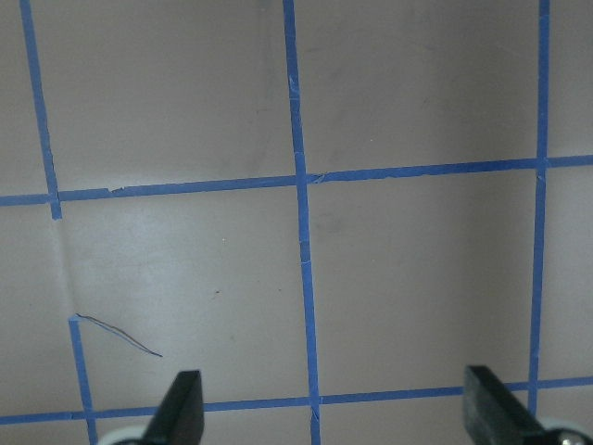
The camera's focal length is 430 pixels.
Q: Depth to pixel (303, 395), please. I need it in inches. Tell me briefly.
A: Relative to the camera, pixel (303, 395) sits at a depth of 18.5 inches.
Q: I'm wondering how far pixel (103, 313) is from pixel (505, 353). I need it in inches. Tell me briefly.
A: distance from pixel (505, 353) to pixel (103, 313) is roughly 16.9 inches
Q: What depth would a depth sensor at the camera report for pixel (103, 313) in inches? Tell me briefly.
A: The camera sees pixel (103, 313) at a depth of 17.7 inches.
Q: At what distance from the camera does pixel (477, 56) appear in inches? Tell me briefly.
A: The distance between the lens and pixel (477, 56) is 16.1 inches.
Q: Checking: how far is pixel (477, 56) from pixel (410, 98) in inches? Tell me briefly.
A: The 3D distance between pixel (477, 56) and pixel (410, 98) comes to 2.9 inches.
